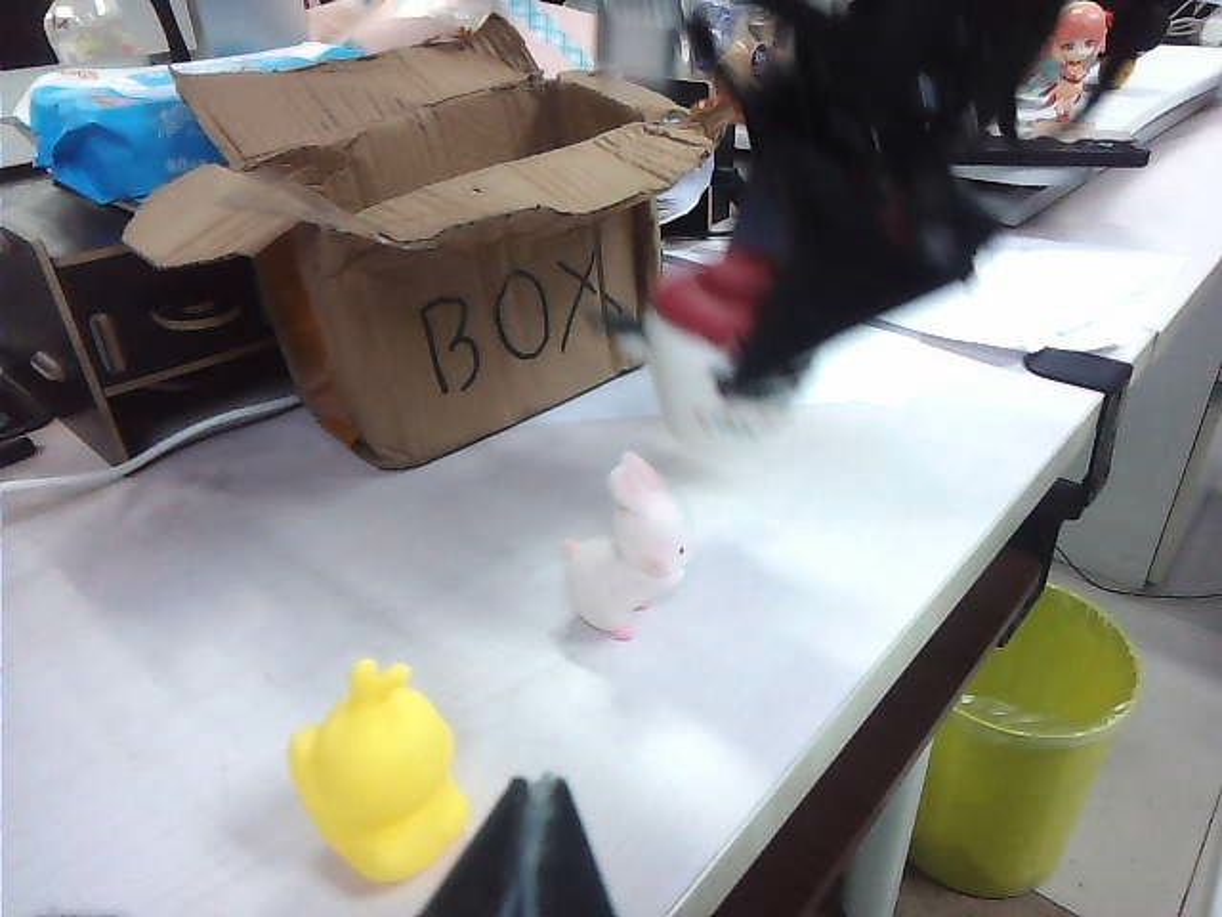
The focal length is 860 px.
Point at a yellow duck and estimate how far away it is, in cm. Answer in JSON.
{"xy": [384, 801], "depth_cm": 22.9}
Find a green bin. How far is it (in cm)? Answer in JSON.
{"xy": [1020, 746], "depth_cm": 89.4}
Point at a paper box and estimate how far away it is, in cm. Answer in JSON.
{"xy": [443, 205], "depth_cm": 34.8}
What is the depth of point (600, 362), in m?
0.49
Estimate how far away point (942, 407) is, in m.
0.46
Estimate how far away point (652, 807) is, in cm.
26.1
